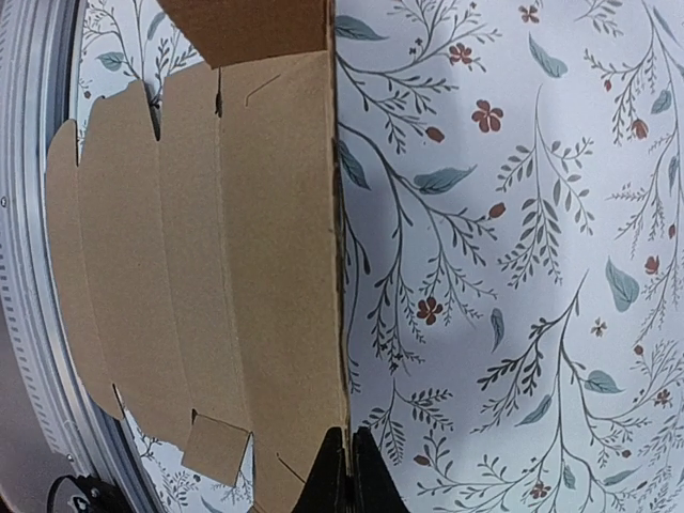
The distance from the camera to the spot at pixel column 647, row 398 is 16.8 cm.
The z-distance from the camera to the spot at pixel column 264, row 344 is 19.4 cm.
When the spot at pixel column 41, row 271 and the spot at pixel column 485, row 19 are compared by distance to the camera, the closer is the spot at pixel column 485, row 19.
